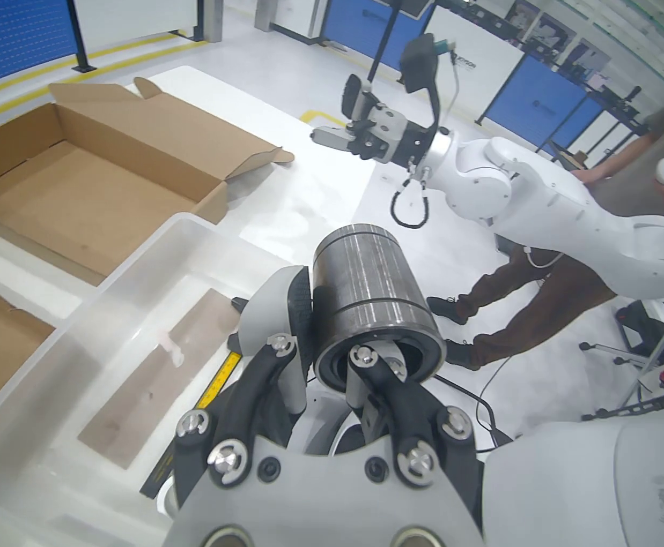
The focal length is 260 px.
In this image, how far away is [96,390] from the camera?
24.5 centimetres

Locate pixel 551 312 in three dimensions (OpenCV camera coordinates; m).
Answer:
(0.758, 0.131, 0.872)

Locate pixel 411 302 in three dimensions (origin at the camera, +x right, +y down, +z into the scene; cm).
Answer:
(3.3, 1.2, 10.9)

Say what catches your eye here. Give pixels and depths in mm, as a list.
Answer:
- cylinder (367, 283): 114 mm

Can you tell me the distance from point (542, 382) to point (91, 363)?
1.981 meters

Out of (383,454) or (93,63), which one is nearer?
(383,454)

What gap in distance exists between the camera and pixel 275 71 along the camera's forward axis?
9.145ft

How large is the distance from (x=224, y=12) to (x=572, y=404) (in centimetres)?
566.0

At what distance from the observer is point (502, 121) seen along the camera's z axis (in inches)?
149.79

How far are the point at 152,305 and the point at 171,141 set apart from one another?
0.280 meters

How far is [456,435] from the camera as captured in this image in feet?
0.224

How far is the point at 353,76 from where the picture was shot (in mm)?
376

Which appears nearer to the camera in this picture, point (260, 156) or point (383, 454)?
point (383, 454)

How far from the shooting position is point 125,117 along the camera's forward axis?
426mm

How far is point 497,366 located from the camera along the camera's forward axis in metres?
1.386

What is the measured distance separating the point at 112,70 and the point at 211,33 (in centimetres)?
133.1

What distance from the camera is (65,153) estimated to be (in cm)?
39.2

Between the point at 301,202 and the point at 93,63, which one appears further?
the point at 93,63
